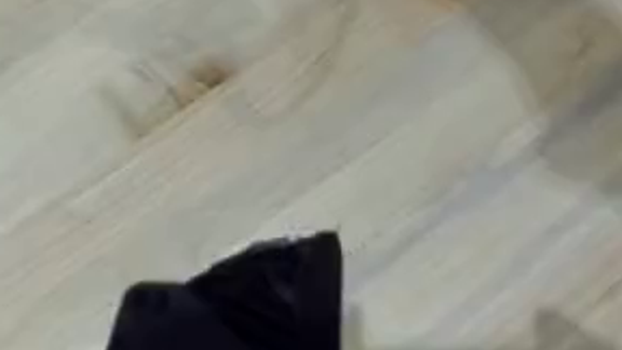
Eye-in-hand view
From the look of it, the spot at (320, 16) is 20.4 inches from the camera.
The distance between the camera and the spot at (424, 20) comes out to 20.2 inches.
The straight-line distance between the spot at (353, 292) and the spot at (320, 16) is 7.2 inches.
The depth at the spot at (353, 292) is 18.6 inches.
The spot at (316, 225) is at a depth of 19.0 inches.
